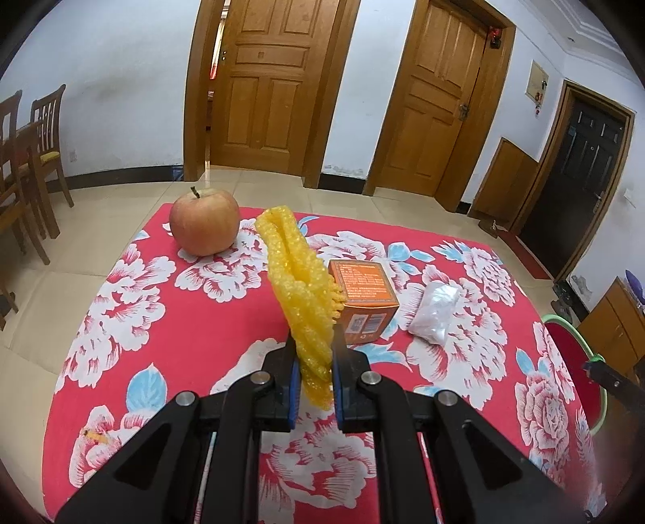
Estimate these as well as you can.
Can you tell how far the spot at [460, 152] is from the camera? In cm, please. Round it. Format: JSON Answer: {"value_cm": 182}
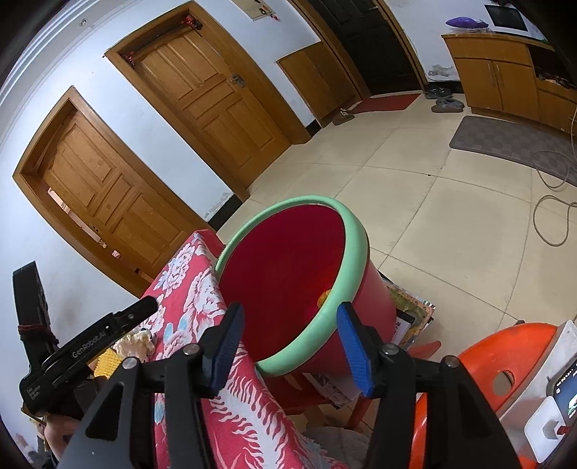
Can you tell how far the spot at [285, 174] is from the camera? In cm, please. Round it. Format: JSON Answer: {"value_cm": 182}
